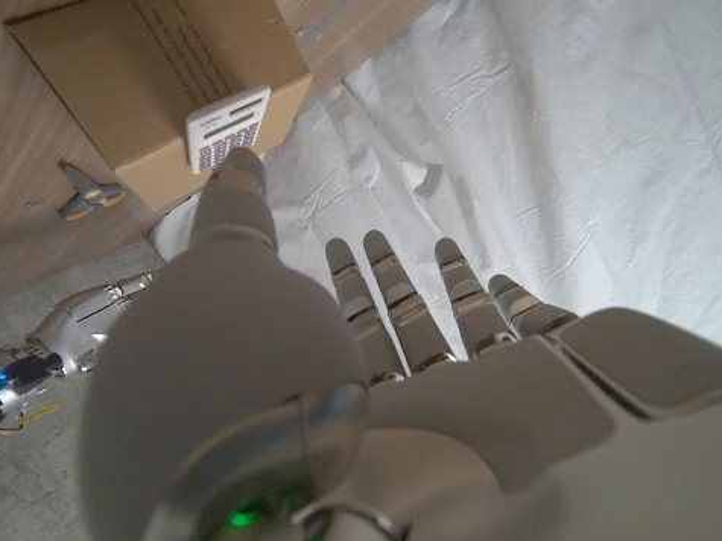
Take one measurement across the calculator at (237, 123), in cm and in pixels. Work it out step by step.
Actual size: about 5.7 cm
Endpoints: (187, 147), (265, 110)
Apparent size = sqrt((265 - 187)^2 + (147 - 110)^2) = 86 px
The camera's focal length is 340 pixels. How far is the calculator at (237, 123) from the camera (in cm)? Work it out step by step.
Depth = focal length * actual size / apparent size = 340 * 5.7 / 86 = 22.5 cm
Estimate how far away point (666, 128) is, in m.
0.571
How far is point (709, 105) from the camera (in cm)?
54.5
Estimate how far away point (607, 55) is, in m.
0.554
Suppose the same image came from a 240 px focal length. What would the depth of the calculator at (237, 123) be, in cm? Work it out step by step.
Depth = focal length * actual size / apparent size = 240 * 5.7 / 86 = 15.9 cm
